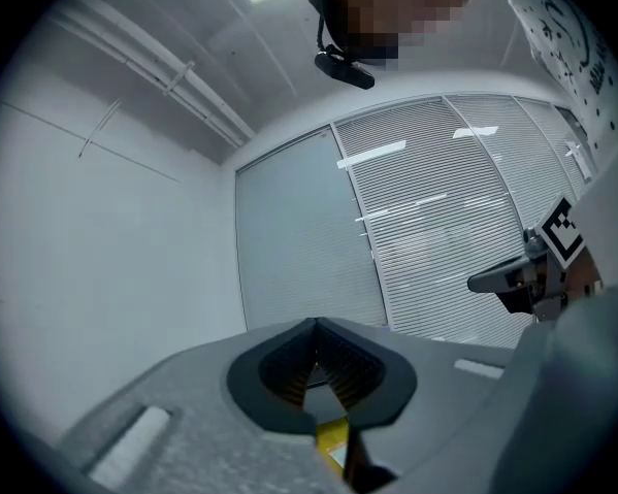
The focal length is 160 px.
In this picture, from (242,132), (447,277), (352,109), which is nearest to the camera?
(447,277)

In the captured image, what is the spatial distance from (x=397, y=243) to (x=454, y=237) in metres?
0.381

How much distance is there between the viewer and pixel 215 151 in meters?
1.688

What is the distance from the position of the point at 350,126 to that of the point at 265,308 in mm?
1718

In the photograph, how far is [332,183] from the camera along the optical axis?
43.94 inches

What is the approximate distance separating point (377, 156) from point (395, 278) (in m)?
0.902

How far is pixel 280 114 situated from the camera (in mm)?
1497

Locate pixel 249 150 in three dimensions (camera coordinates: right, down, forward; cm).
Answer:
(-70.5, -111.7, 156.8)

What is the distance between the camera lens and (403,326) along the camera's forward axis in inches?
31.23

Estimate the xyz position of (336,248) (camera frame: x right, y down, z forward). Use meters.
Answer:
(0.187, 0.007, 1.032)

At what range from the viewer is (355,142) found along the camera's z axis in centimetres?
109.4

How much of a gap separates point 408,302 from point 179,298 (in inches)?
61.68

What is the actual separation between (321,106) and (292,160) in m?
0.741

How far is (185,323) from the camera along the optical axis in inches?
36.22

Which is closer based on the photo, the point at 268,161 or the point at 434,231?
the point at 434,231

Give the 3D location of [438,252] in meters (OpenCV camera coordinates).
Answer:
(0.795, 0.037, 0.777)

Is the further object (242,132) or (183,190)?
(242,132)

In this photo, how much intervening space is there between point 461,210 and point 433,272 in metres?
0.463

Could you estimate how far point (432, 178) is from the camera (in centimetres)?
83.3

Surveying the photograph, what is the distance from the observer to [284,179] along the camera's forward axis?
4.258 feet

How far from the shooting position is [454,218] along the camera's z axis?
0.754 metres

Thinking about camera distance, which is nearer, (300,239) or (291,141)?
(300,239)

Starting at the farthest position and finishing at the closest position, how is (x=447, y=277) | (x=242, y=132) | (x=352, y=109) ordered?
1. (x=242, y=132)
2. (x=352, y=109)
3. (x=447, y=277)
